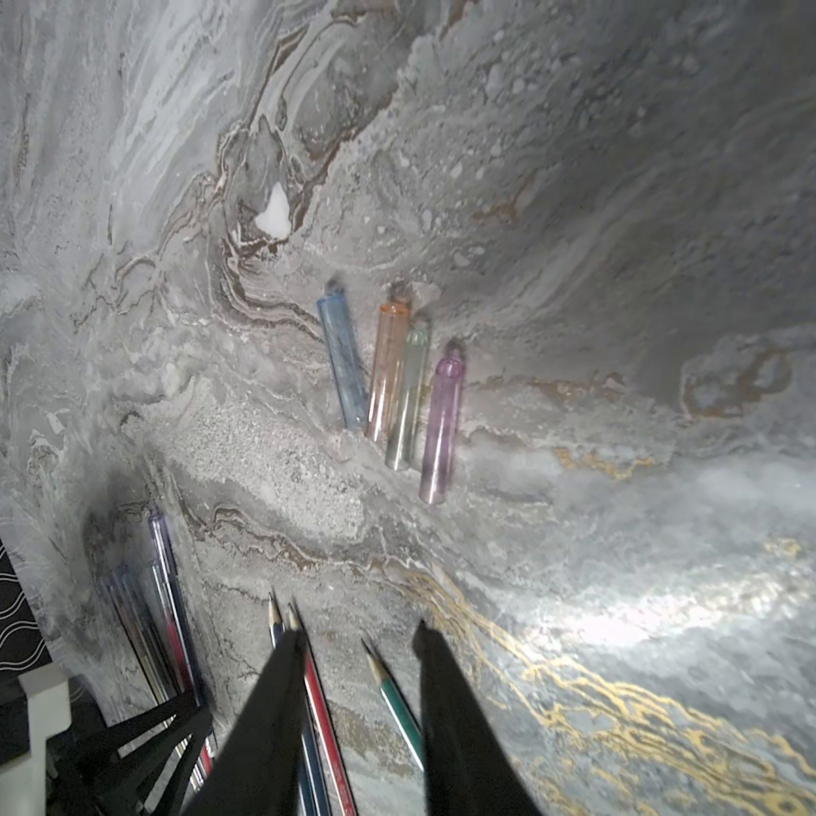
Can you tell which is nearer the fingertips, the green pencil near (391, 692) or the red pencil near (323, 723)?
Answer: The green pencil
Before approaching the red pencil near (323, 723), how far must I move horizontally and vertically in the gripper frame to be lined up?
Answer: Left: 0.026 m, then down: 0.171 m
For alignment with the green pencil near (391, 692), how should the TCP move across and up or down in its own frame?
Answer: Right: 0.009 m, then down: 0.114 m
